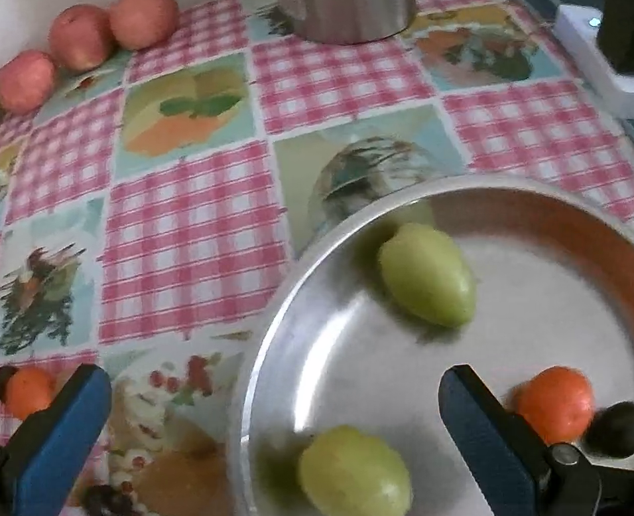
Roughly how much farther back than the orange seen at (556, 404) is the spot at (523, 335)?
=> The spot at (523, 335) sits 4 centimetres further back.
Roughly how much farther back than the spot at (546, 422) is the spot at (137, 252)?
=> The spot at (137, 252) sits 10 centimetres further back.
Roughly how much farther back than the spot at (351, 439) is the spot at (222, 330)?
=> The spot at (222, 330) sits 6 centimetres further back.
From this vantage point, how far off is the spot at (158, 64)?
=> The spot at (158, 64) sits about 32 centimetres away.
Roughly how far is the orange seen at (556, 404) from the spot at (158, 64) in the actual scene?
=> Estimated: 39 centimetres.
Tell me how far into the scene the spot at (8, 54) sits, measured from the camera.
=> It's 34 centimetres away.
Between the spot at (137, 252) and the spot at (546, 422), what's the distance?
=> Close to 24 centimetres.
